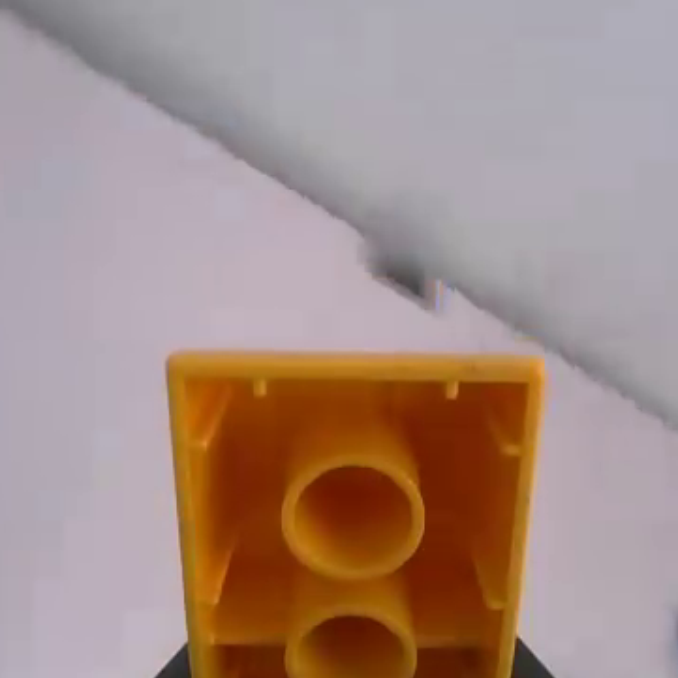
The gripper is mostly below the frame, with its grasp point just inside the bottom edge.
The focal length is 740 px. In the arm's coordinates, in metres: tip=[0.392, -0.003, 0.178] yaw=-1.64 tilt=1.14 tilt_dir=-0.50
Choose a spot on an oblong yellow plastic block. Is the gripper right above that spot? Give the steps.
Oblong yellow plastic block: at (357, 598)
Going straight down, the gripper lands at: (354, 673)
Error right in the picture ≈ -0.018 m
Error up in the picture ≈ 0.003 m
Picture right, in the arm's axes = (cos(yaw), sin(yaw)) = (cos(-1.64), sin(-1.64)) = (-0.069, -0.998)
Picture up, in the arm's axes = (-sin(yaw), cos(yaw)) = (0.998, -0.069)
Move = error right × picture right + error up × picture up = -0.018 × (-0.069, -0.998) + 0.003 × (0.998, -0.069) = (0.004, 0.018) m
Goal = tip + move = (0.392, -0.003) + (0.004, 0.018) = (0.396, 0.015) m
Distance to move = √(0.004² + 0.018²) = 0.018 m
Lined up (within 0.02 m)? 0.018 < 0.02, so yes
